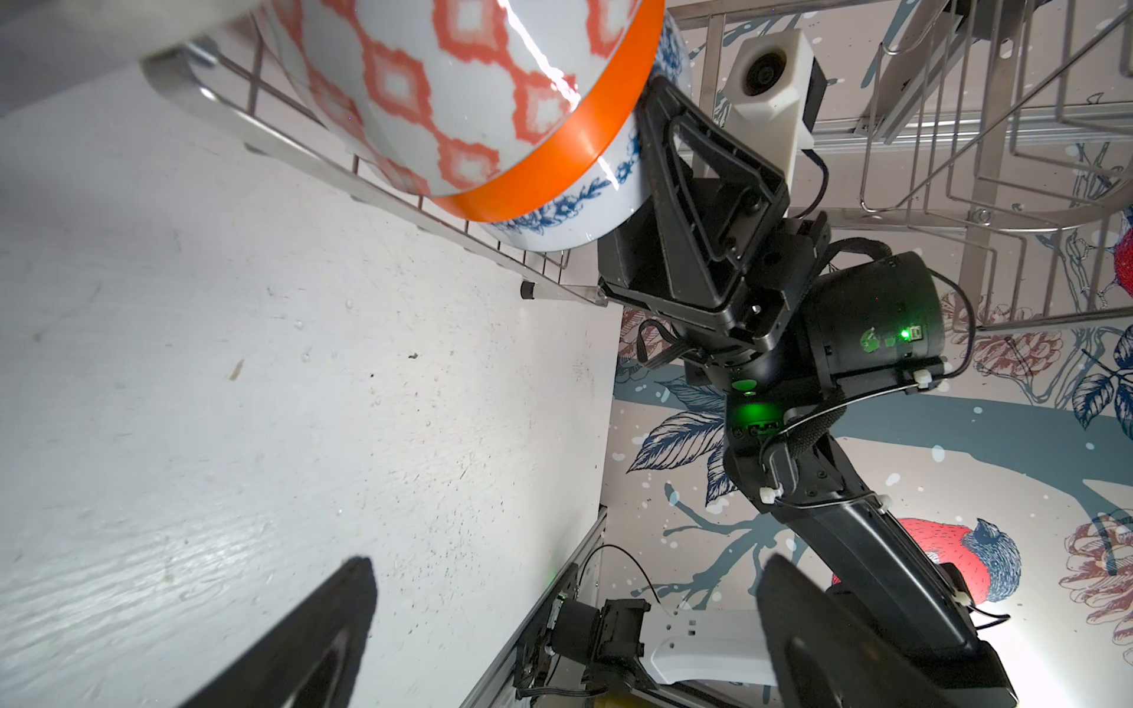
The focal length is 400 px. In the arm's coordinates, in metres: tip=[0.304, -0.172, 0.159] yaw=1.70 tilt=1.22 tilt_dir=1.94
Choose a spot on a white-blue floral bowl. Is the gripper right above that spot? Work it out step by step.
White-blue floral bowl: pixel (583, 208)
Going straight down, the gripper lands at: (175, 461)
Gap right in the picture ~ 0.064 m
Gap up in the picture ~ 0.081 m
Picture right, in the arm's axes = (cos(yaw), sin(yaw)) = (cos(1.70), sin(1.70)) = (-0.129, 0.992)
Picture up, in the arm's axes = (-sin(yaw), cos(yaw)) = (-0.992, -0.129)
Move = gap right * picture right + gap up * picture up = 0.064 * (-0.129, 0.992) + 0.081 * (-0.992, -0.129) = (-0.089, 0.053) m
Goal = tip + move = (0.304, -0.172) + (-0.089, 0.053) = (0.215, -0.119) m
Distance to move = sqrt((-0.089)**2 + 0.053**2) = 0.104 m
Lined up (within 0.02 m)? 0.104 >= 0.02, so no
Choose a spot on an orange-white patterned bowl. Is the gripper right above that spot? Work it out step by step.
Orange-white patterned bowl: pixel (467, 92)
Going straight down, the gripper lands at: (175, 461)
Gap right in the picture ~ 0.008 m
Gap up in the picture ~ 0.101 m
Picture right, in the arm's axes = (cos(yaw), sin(yaw)) = (cos(1.70), sin(1.70)) = (-0.129, 0.992)
Picture up, in the arm's axes = (-sin(yaw), cos(yaw)) = (-0.992, -0.129)
Move = gap right * picture right + gap up * picture up = 0.008 * (-0.129, 0.992) + 0.101 * (-0.992, -0.129) = (-0.101, -0.005) m
Goal = tip + move = (0.304, -0.172) + (-0.101, -0.005) = (0.203, -0.177) m
Distance to move = sqrt((-0.101)**2 + (-0.005)**2) = 0.101 m
Lined up (within 0.02 m)? 0.101 >= 0.02, so no
